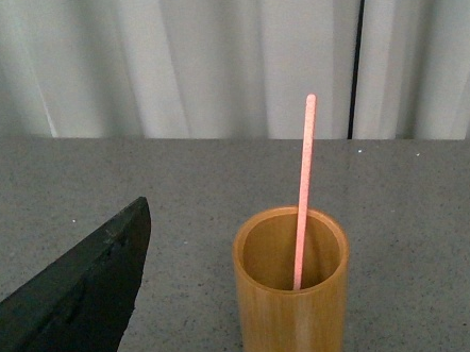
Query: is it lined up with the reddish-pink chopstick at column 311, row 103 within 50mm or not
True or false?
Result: False.
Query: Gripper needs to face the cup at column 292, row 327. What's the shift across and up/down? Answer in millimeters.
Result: Left by 2mm / down by 184mm.
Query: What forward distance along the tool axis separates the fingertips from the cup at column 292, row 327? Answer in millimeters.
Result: Roughly 90mm.
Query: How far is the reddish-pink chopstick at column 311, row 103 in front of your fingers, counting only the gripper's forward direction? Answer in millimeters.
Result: Roughly 197mm.
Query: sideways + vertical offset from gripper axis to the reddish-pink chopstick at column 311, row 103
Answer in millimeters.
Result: Right by 12mm / down by 78mm.
